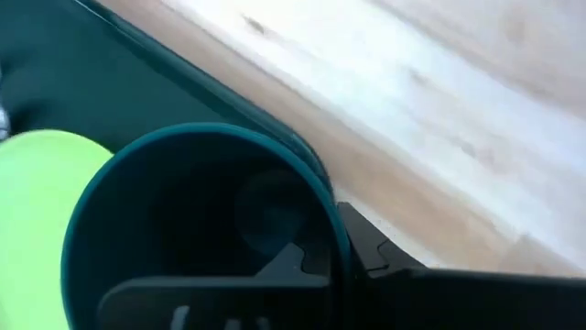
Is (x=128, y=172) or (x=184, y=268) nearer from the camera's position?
(x=128, y=172)

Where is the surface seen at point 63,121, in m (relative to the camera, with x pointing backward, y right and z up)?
(-0.292, -0.230, 0.045)

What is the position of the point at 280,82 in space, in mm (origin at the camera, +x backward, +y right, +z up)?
(-229, -11, 64)

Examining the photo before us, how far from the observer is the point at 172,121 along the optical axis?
25.5 centimetres

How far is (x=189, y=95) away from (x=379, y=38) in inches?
6.23

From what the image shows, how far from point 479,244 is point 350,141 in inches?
4.18

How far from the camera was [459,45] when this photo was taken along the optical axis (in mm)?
192

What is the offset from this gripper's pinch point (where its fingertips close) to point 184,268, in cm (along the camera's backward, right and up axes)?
(-1.6, -5.7, -2.5)

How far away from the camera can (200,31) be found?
0.824ft

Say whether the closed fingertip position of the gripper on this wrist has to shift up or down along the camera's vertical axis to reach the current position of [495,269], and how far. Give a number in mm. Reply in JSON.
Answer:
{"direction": "down", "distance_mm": 47}

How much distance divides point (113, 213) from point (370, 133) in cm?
16.3

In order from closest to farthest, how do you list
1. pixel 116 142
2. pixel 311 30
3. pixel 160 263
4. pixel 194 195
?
1. pixel 160 263
2. pixel 194 195
3. pixel 311 30
4. pixel 116 142

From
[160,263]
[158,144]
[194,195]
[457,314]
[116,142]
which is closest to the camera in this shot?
[457,314]

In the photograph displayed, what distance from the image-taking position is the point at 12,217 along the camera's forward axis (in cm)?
28.9

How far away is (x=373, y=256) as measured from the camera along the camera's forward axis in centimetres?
6.6

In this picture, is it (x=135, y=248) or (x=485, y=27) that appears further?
(x=485, y=27)

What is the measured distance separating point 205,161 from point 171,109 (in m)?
0.160

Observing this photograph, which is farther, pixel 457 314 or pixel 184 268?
pixel 184 268

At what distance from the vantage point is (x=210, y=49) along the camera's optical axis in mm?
248

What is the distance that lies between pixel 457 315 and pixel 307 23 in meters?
0.227

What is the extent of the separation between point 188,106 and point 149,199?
0.155 m

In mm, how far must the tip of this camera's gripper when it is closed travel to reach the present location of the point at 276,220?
63

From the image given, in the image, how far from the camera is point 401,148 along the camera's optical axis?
202 millimetres

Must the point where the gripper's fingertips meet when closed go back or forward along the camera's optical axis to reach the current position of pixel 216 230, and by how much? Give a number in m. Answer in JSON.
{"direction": "forward", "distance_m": 0.045}

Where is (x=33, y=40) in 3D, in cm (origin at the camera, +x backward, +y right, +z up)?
(-30.7, -27.3, 13.1)

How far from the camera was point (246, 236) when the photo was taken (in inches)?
6.69

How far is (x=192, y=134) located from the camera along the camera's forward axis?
0.088 m
